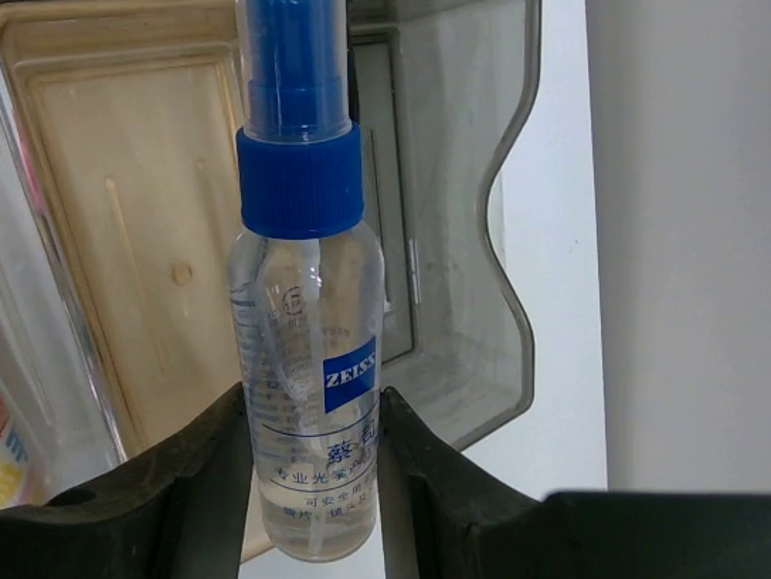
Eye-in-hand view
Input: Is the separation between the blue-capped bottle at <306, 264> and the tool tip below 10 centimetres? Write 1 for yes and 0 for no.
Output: 1
